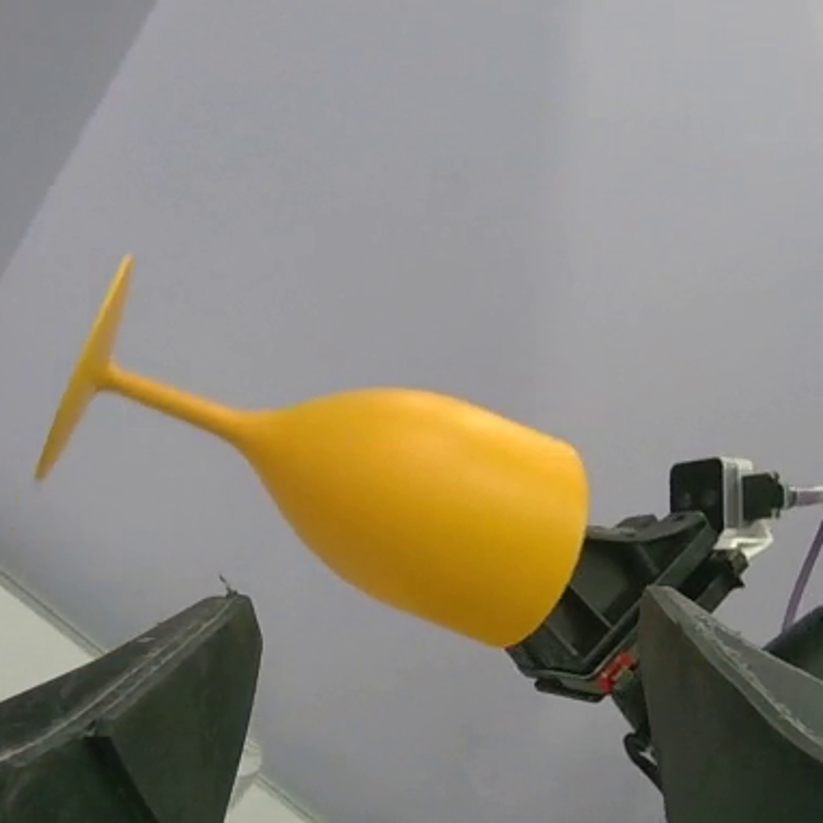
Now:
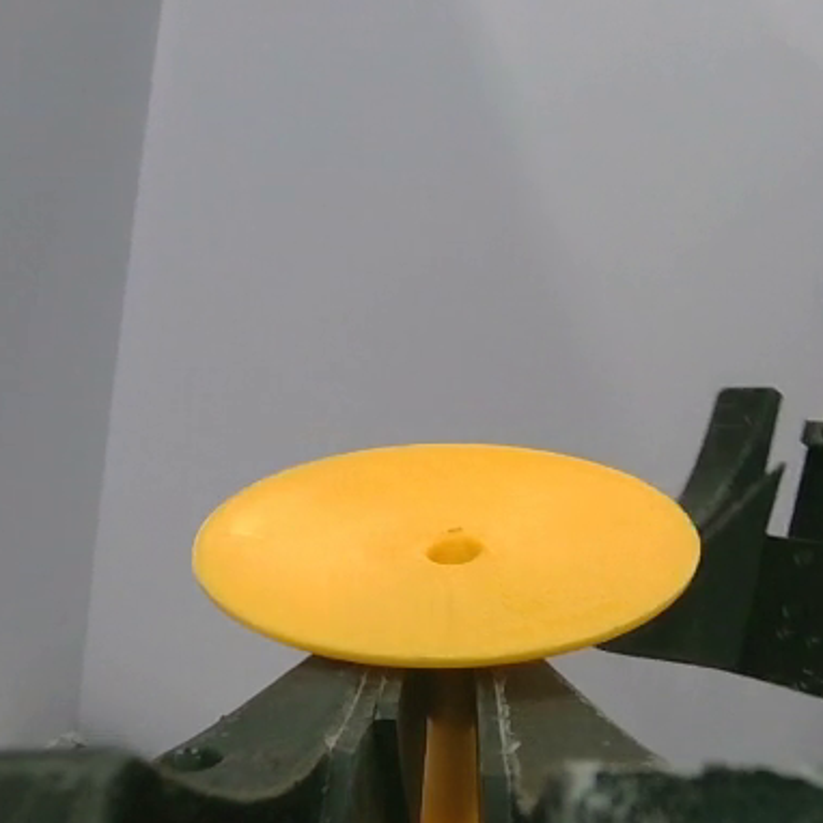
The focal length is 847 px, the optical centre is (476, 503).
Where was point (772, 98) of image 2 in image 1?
[804, 160]
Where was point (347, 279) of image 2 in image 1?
[356, 142]
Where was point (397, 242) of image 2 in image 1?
[418, 129]
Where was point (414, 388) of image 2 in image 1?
[375, 275]
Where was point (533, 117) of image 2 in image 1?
[592, 73]
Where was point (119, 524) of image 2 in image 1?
[28, 278]
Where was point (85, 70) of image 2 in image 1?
out of view
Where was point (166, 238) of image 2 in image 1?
[195, 16]
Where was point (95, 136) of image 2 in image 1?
out of view
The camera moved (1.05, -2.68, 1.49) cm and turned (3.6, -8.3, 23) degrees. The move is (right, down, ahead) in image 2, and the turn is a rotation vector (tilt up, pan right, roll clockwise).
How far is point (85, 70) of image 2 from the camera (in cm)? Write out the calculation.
Match in image 1: out of view, so can't triangulate
Depth ≈ 71.7 cm
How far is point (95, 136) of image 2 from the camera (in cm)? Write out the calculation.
Match in image 1: out of view, so can't triangulate
Depth ≈ 75.0 cm
